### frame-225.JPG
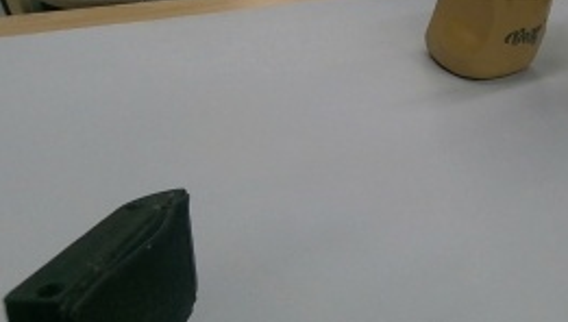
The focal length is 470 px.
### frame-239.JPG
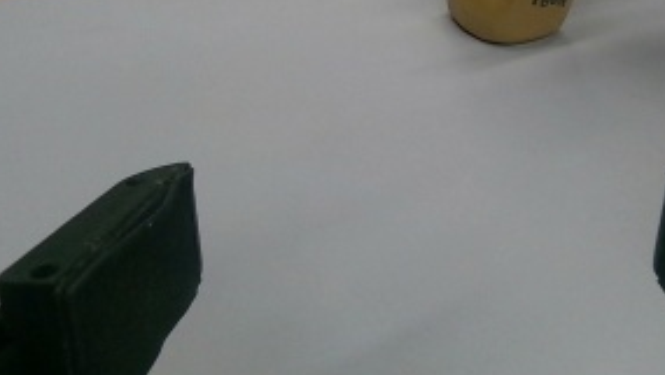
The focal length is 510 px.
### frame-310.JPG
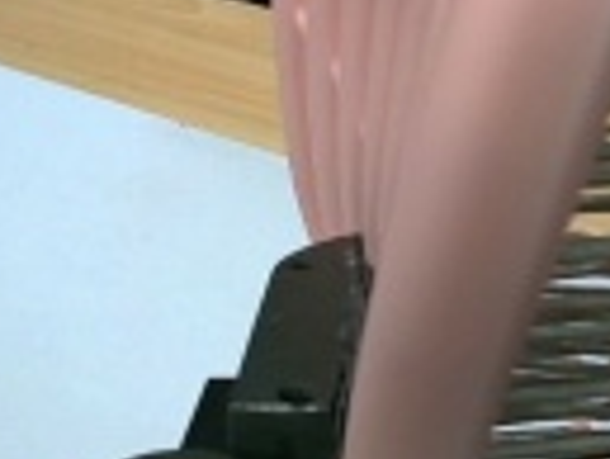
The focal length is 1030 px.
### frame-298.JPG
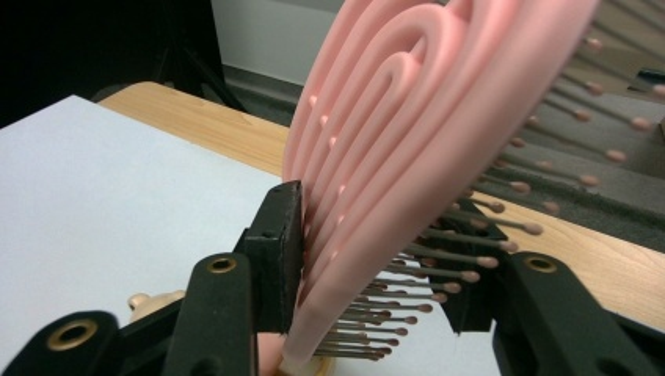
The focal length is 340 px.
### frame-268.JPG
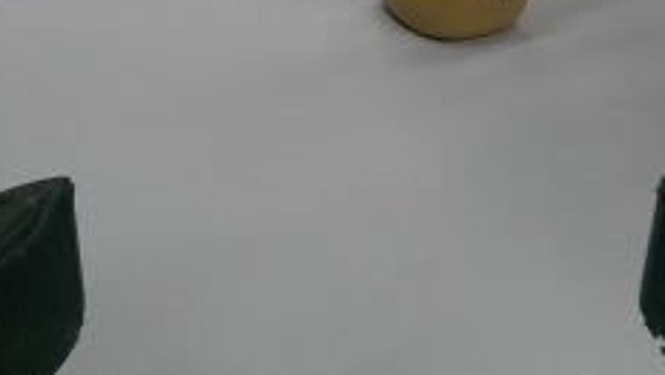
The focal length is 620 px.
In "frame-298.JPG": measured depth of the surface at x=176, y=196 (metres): 0.310
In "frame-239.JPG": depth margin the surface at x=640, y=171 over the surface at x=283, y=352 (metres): 0.070
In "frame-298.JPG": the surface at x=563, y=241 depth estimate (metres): 0.306
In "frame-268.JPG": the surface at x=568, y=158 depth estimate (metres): 0.271
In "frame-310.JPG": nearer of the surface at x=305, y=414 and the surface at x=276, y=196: surface at x=305, y=414
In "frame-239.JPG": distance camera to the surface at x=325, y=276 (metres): 0.186
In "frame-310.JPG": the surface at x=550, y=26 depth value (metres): 0.046
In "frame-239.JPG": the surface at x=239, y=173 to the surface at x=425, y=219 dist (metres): 0.083
